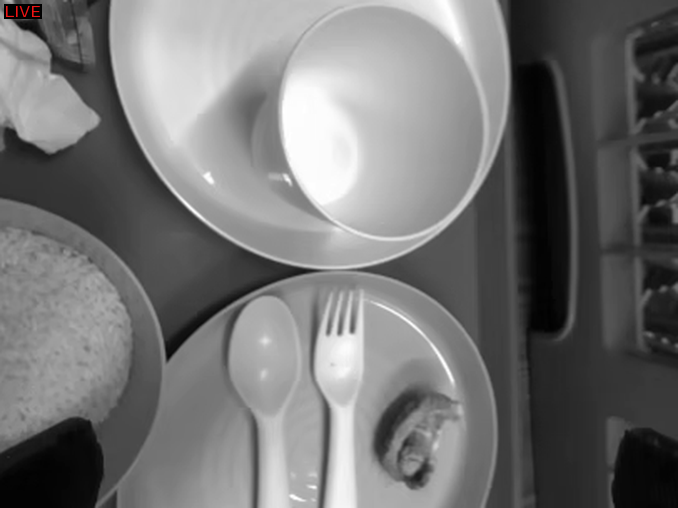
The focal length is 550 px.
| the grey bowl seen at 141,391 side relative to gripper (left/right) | left |
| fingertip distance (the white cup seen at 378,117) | 184 millimeters |
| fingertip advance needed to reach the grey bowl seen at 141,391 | 96 millimeters |
